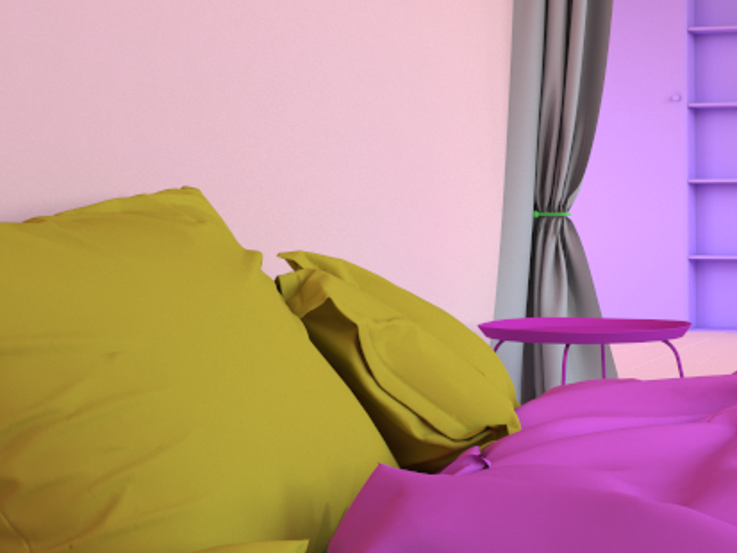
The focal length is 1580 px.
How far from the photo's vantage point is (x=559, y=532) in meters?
2.06

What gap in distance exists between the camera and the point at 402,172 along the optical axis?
4.35 m

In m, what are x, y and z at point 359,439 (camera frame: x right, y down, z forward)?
(-0.01, 0.26, 2.63)

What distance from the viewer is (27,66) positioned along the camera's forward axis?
9.35 ft

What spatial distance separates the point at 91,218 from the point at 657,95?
741 cm

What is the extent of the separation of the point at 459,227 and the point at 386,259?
541 millimetres

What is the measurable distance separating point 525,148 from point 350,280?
1.92 metres

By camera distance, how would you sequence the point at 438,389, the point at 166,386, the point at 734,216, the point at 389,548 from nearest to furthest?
the point at 389,548
the point at 166,386
the point at 438,389
the point at 734,216

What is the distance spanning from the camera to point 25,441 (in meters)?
2.17

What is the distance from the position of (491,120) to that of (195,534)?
2999 mm

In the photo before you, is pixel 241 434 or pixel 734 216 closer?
pixel 241 434

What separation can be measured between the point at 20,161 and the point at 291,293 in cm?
52

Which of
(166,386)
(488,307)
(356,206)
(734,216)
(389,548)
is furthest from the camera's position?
(734,216)

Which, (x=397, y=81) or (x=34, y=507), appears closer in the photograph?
(x=34, y=507)

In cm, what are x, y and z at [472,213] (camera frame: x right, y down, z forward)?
(32, -19, 484)

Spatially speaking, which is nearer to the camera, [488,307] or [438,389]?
[438,389]

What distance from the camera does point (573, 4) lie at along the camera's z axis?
16.8ft

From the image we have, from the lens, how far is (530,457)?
8.29 feet

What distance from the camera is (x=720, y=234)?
974cm

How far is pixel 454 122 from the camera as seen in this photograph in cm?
469

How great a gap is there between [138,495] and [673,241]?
7.77 meters

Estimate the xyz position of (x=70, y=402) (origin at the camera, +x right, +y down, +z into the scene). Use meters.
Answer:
(-0.39, 0.16, 2.19)

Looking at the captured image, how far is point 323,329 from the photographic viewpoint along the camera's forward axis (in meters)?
2.81
